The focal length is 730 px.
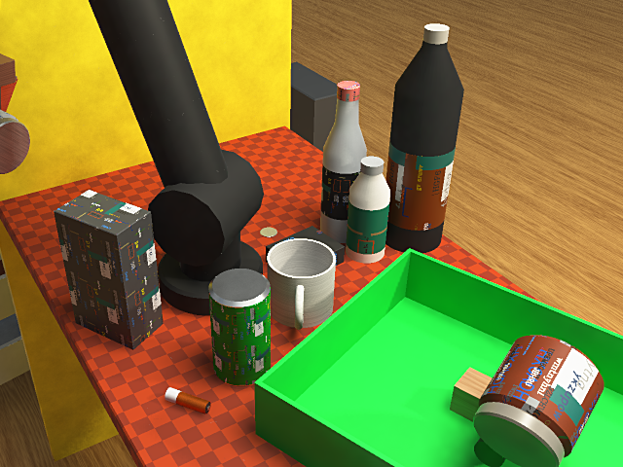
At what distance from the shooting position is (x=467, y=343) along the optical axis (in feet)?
2.888

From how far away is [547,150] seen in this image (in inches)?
106.12

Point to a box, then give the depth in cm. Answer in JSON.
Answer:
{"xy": [110, 267], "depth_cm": 79.7}

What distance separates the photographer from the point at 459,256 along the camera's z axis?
40.86 inches

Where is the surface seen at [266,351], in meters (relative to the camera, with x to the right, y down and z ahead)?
(-0.050, 0.131, 0.801)

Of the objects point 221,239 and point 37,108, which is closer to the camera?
point 221,239

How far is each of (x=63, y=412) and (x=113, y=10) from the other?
0.927m

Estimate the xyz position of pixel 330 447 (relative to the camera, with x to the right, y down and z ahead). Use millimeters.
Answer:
(18, 201, 684)

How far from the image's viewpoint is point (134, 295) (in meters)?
0.824

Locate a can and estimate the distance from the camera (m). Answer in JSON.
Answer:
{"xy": [240, 326], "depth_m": 0.759}

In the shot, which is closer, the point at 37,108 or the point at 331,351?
the point at 331,351

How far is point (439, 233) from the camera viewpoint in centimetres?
104.2

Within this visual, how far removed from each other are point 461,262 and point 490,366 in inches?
8.26

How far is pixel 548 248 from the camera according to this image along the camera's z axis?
216.2 centimetres

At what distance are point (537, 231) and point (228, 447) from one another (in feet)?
5.578

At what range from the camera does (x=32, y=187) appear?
1.149 metres

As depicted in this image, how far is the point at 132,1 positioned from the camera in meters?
0.751

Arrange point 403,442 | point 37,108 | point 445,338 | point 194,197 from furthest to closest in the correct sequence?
1. point 37,108
2. point 445,338
3. point 194,197
4. point 403,442

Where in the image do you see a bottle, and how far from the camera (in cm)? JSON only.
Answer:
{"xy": [368, 213], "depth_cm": 97.2}

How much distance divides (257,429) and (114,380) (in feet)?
0.598
